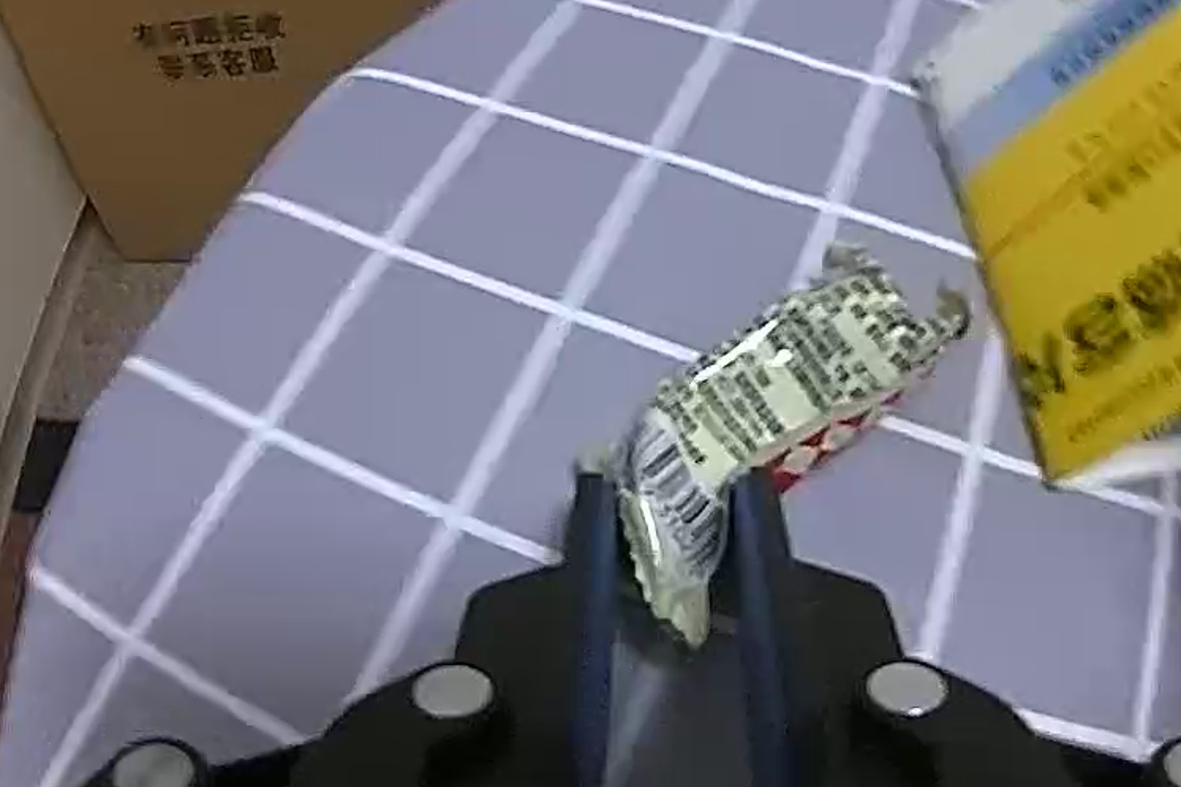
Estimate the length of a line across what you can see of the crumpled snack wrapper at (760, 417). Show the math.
True span ≈ 2.2 cm
Opposite edges: (694, 362), (815, 464)
Span in the image = √((815 − 694)² + (464 − 362)²) = 158 px
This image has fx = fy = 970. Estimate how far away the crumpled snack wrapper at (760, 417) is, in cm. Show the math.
Depth = focal length × true span / span in the image = 970 × 2.2 / 158 = 13.5 cm
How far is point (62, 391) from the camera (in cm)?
90.7
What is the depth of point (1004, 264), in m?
0.15
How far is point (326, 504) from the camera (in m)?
0.13
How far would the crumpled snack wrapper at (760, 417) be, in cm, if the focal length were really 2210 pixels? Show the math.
Depth = focal length × true span / span in the image = 2210 × 2.2 / 158 = 30.8 cm
